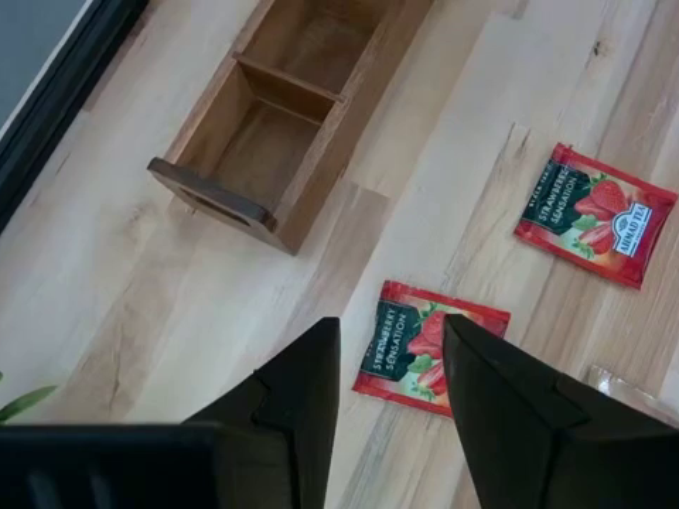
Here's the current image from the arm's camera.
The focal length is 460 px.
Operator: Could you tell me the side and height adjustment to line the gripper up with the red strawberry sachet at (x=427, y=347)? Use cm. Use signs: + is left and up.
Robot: [-3.2, -7.8]
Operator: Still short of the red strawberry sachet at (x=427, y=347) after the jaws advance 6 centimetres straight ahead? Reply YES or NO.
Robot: YES
